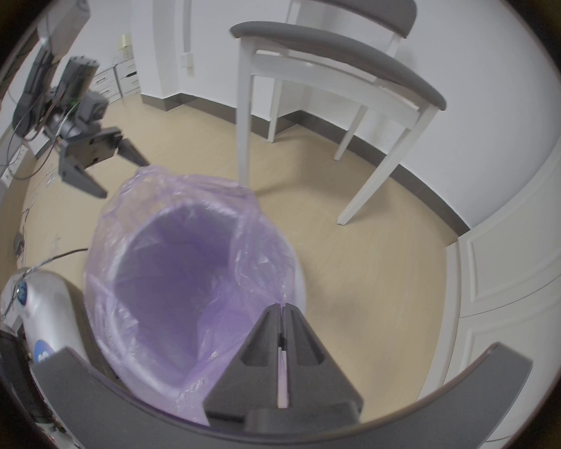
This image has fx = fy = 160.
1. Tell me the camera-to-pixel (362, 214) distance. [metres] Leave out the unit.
0.553
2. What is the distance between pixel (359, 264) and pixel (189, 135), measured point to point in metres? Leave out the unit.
0.923
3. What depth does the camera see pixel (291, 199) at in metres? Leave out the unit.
0.529
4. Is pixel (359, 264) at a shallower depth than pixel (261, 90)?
yes
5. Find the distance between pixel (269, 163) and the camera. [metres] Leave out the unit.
0.608
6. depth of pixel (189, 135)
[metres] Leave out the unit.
0.647
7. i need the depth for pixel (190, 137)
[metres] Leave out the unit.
0.636
